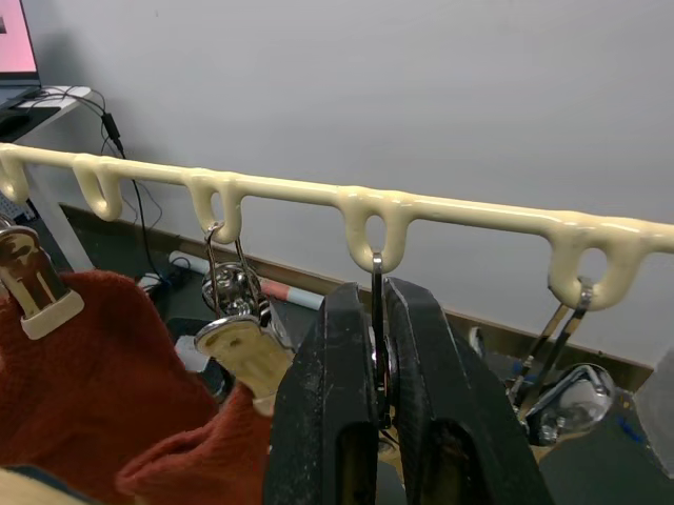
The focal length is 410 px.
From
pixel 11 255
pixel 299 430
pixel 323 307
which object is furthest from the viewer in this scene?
pixel 11 255

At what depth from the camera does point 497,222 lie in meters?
0.096

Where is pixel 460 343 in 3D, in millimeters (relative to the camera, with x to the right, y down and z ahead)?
(22, 16, 72)

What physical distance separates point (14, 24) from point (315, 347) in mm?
1245

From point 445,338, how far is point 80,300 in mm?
140

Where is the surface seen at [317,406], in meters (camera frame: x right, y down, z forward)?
(-0.003, 0.024, 0.062)

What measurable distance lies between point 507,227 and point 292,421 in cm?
6.6

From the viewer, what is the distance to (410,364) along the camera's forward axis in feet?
0.231

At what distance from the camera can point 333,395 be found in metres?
0.062

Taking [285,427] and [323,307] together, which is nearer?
[285,427]

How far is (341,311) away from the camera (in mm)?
81

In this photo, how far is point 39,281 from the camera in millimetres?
138

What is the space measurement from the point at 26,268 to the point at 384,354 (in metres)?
0.125

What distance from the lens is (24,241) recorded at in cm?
13.3

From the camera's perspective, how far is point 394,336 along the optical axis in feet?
0.269

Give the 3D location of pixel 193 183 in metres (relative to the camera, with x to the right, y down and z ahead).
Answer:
(-0.044, -0.020, 0.124)

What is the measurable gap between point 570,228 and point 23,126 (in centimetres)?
108.7

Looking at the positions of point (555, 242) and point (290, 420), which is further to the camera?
point (555, 242)

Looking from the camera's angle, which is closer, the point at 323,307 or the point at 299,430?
the point at 299,430

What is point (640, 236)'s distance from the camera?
90mm

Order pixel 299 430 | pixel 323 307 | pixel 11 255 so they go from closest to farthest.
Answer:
pixel 299 430 → pixel 323 307 → pixel 11 255

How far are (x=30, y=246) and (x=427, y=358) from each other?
13.6cm

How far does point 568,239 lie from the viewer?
0.091 m
